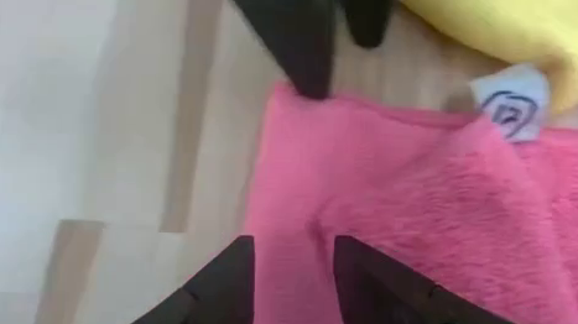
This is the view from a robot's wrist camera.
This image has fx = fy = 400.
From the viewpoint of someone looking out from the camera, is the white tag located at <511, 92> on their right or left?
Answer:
Right
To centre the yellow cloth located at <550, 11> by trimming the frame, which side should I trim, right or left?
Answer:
Left
